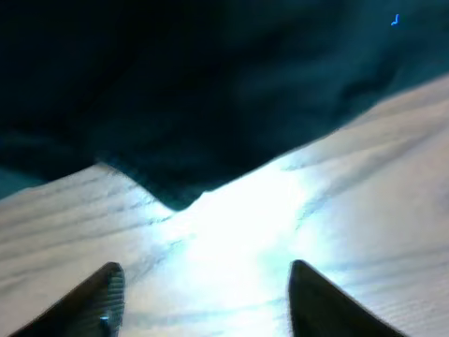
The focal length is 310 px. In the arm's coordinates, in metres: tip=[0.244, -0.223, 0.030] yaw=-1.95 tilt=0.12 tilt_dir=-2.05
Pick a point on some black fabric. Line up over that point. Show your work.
Black fabric: pixel (175, 89)
Going straight down, the gripper lands at: (187, 206)
Gap right in the image: about -0.004 m
Gap up in the image: about 0.050 m
Image right, in the arm's axes = (cos(yaw), sin(yaw)) = (cos(-1.95), sin(-1.95)) = (-0.370, -0.929)
Image up, in the arm's axes = (-sin(yaw), cos(yaw)) = (0.929, -0.370)
Move = gap right * image right + gap up * image up = -0.004 * (-0.370, -0.929) + 0.050 * (0.929, -0.370) = (0.048, -0.015) m
Goal = tip + move = (0.244, -0.223) + (0.048, -0.015) = (0.292, -0.238) m
Length of the move = sqrt(0.048^2 + (-0.015)^2) = 0.050 m
Lined up already (within 0.02 m)? 0.050 >= 0.02, so no
